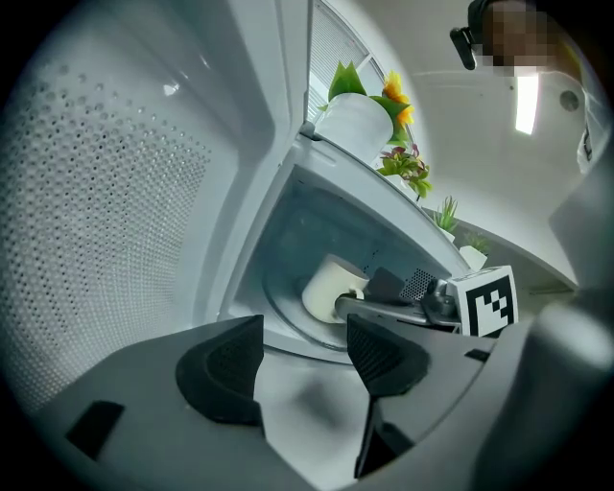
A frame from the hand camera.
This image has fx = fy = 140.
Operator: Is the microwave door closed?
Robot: No, the microwave door is open.
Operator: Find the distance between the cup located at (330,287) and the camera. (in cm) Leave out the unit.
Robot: 21
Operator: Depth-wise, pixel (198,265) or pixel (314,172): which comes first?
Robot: pixel (198,265)
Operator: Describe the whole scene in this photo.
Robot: A wide-angle view shows an open microwave with a pale mug inside it, and black gripper jaws in the foreground. Potted plants, some with flowers, stand on top of the microwave. A cube with a black and white square marker is visible to the right of the mug.
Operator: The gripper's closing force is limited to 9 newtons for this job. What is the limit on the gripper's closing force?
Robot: The closing force is limited to 9 newtons.
